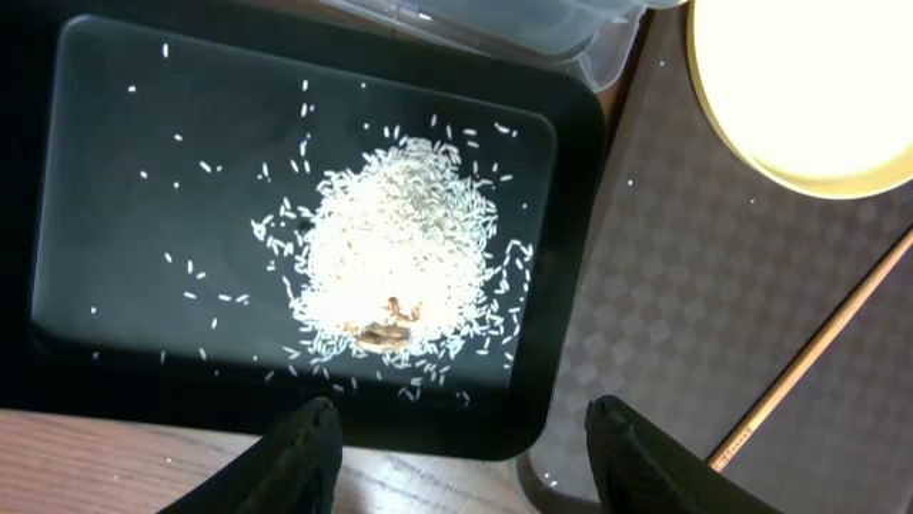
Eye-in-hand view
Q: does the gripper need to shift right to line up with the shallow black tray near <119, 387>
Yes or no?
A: No.
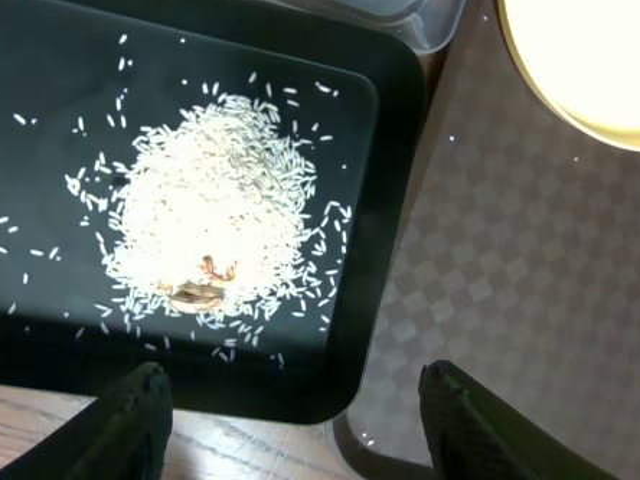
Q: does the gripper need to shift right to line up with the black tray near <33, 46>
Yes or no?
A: No.
